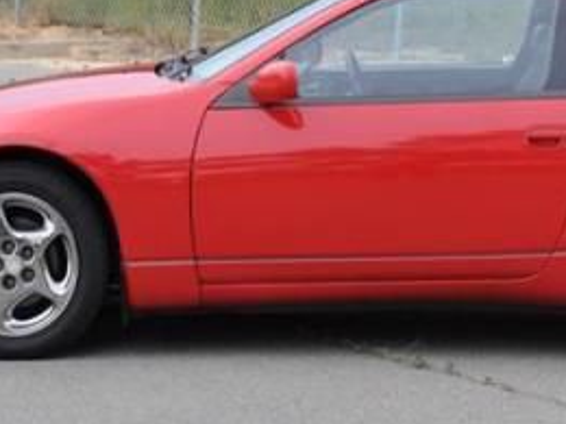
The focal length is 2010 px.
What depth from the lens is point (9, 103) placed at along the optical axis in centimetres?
743

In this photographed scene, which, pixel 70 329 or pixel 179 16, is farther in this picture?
pixel 179 16

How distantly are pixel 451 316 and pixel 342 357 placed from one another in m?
0.86

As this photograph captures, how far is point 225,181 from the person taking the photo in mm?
7160

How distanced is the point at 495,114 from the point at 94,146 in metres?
1.43

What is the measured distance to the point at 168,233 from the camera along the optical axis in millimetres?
7195

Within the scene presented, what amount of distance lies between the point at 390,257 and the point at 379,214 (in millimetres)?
166

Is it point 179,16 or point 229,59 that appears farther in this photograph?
point 179,16

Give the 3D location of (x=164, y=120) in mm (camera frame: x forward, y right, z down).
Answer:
(7210, -424, -327)

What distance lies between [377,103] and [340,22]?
1.16 feet

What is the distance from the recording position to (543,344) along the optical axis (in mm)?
7595

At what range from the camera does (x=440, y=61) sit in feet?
24.1

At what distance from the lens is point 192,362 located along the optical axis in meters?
7.32

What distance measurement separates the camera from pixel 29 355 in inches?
288

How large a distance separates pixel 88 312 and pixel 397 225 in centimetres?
116

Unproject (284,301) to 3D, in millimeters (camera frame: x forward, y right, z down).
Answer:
(7295, 4, 323)

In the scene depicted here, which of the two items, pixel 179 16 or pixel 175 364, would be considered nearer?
pixel 175 364

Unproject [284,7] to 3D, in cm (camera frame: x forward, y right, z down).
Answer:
(1844, 1, -188)

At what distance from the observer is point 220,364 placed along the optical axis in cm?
729

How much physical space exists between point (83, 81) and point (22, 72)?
10.3 metres

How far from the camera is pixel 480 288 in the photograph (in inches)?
284
